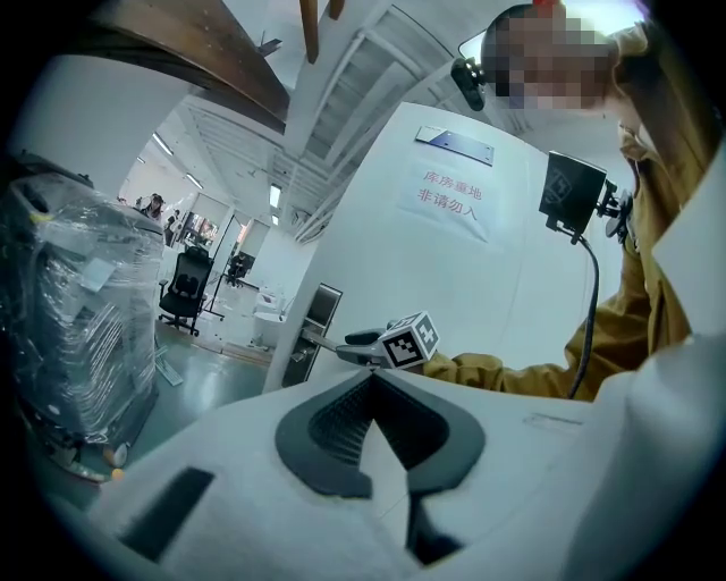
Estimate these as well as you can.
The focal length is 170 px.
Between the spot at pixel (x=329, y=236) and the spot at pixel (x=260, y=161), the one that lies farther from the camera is the spot at pixel (x=260, y=161).
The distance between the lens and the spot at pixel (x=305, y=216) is three thousand three hundred twenty-five millimetres.
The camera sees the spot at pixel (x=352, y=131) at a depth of one thousand sixty-five millimetres.
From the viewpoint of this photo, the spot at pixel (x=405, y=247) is four hundred forty millimetres away.
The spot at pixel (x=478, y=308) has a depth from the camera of three hundred ninety-four millimetres.
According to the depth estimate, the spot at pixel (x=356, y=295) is four hundred forty-four millimetres from the camera.
